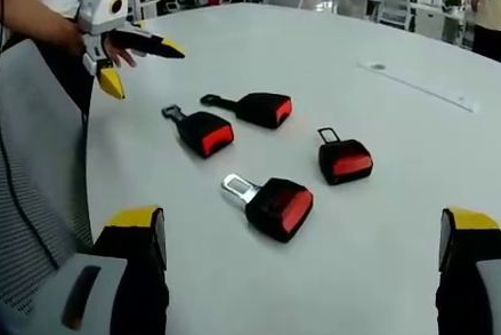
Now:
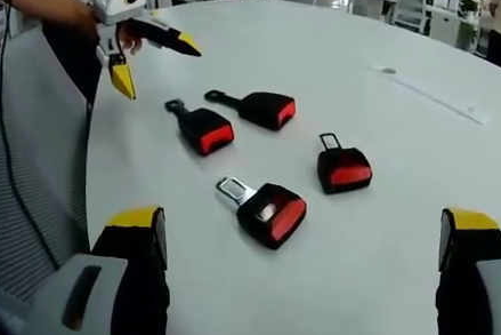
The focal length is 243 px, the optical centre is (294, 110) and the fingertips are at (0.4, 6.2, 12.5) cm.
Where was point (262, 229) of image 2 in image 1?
[271, 222]
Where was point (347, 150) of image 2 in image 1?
[346, 142]
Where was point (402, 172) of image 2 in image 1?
[400, 161]
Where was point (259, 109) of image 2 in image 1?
[256, 109]
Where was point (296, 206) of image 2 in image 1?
[303, 197]
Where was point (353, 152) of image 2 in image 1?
[352, 143]
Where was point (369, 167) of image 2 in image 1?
[369, 156]
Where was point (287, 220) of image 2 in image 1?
[296, 211]
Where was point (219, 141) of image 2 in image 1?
[220, 142]
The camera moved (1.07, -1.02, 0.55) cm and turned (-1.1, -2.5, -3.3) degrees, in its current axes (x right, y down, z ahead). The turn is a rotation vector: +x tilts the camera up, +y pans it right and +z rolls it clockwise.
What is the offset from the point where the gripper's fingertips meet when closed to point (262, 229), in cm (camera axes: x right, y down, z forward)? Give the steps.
In image 1: (271, 222)
Lens distortion: noticeable, but triangulation still works here
Without the rotation = (271, 222) rotated by (1.1, 2.5, 3.3) degrees = (276, 215)
Shift in x = 276 - 262 = 14 px
Pixels from centre = 276 - 294 = -18 px
Depth = (focal length * move right - pixels from centre * move ahead) / shift = (243 * 1.07 - (-18) * 0.55) / 14 = (260.01 - (-9.9)) / 14 = 269.91 / 14 = 19.3 cm
Right of the camera ~ -2.8 cm
Down from the camera ~ 10.4 cm
Offset = (right, down, depth) - fingertips = (-2.8, 10.4, 19.3) - (0.4, 6.2, 12.5) = (-3.2, 4.2, 6.8) cm
Between the fingers? no
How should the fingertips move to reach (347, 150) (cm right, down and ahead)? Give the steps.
In image 1: (346, 142)
Lens distortion: small
Without the rotation = (346, 142) rotated by (1.1, 2.5, 3.3) degrees = (355, 141)
Shift in y = 141 - 150 = -9 px, too small to triangulate
Depth ~ 26.8 cm
Right of the camera ~ 6.0 cm
Down from the camera ~ 4.6 cm
Offset = (right, down, depth) - fingertips = (6.0, 4.6, 26.8) - (0.4, 6.2, 12.5) = (5.6, -1.6, 14.3) cm
Between the fingers? no
